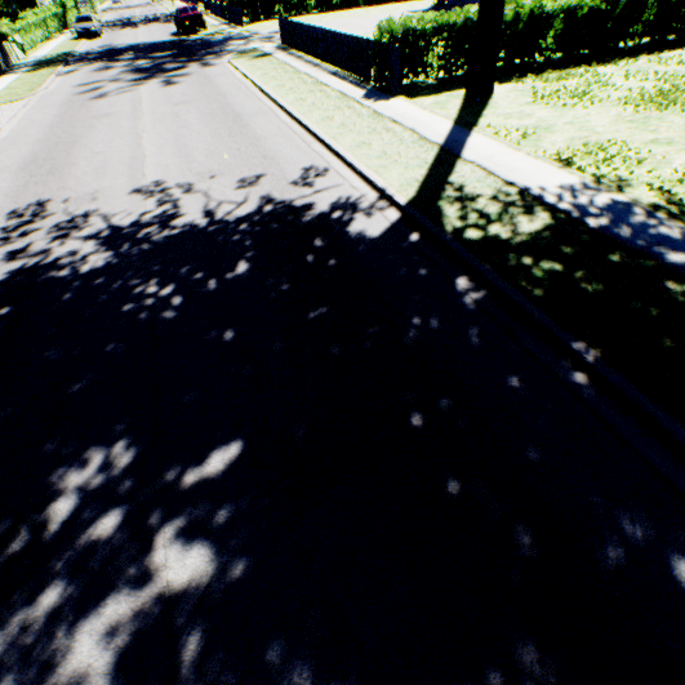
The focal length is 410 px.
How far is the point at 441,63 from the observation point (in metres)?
15.3

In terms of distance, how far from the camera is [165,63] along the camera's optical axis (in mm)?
22796

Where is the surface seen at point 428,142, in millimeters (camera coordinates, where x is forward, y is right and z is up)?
(9833, 1972, 4602)

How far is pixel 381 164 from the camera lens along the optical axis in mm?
8997

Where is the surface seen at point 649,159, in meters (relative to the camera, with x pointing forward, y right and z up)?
(8.49, 6.01, 3.58)

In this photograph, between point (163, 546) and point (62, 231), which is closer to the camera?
point (163, 546)

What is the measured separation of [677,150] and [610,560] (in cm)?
923

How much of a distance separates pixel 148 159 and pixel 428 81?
10044mm

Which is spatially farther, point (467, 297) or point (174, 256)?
point (174, 256)

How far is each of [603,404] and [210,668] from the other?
158 inches

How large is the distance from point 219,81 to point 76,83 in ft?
27.8

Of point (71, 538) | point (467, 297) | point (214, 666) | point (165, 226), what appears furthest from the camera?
point (165, 226)

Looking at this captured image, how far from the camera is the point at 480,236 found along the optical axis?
6434 mm

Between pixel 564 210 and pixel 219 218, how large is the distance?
594 centimetres

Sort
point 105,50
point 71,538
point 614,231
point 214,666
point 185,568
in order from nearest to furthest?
point 214,666, point 185,568, point 71,538, point 614,231, point 105,50

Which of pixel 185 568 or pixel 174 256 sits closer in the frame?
pixel 185 568

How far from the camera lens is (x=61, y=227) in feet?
26.0

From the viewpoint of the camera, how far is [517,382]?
4.35 m

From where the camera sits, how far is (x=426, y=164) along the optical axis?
881 cm

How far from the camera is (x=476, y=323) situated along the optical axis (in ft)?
16.7

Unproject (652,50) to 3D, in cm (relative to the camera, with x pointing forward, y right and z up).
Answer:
(1570, 1107, 1043)

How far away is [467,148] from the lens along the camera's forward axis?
936cm

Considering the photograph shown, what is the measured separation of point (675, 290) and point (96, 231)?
9141 millimetres
